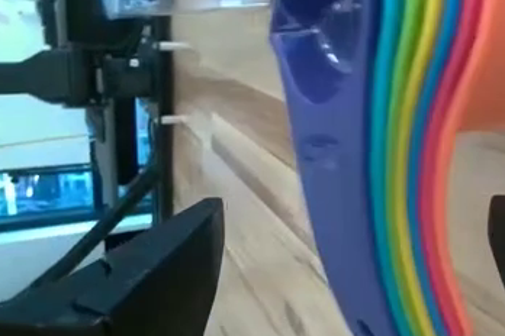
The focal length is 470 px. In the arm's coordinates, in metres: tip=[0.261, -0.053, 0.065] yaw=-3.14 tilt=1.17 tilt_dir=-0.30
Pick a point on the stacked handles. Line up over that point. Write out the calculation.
Stacked handles: at (388, 252)
Going straight down, the gripper lands at: (394, 212)
Error right in the picture ≈ -0.002 m
Error up in the picture ≈ -0.011 m
Picture right, in the arm's axes = (cos(yaw), sin(yaw)) = (cos(-3.14), sin(-3.14)) = (-1.000, -0.002)
Picture up, in the arm's axes = (-sin(yaw), cos(yaw)) = (0.002, -1.000)
Move = error right * picture right + error up * picture up = -0.002 * (-1.000, -0.002) + (-0.011) * (0.002, -1.000) = (0.002, 0.011) m
Target = tip + move = (0.261, -0.053) + (0.002, 0.011) = (0.263, -0.042) m
Length of the move = sqrt(0.002^2 + 0.011^2) = 0.011 m
Lined up before moving (within 0.02 m)? 0.011 < 0.02, so yes
